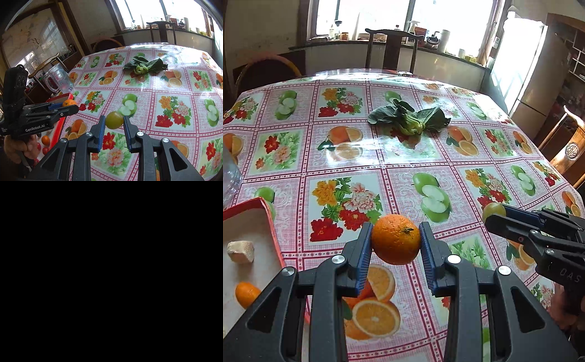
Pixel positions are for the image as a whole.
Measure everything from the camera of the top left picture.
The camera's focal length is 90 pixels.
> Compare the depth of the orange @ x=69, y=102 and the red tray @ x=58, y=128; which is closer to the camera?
the orange
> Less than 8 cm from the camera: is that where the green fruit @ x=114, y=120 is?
no
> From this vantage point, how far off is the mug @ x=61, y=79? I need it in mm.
350 mm
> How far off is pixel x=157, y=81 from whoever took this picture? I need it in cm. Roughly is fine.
25 cm
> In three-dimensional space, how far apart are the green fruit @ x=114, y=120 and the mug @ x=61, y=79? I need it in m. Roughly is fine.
0.36 m
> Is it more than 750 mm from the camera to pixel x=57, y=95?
no
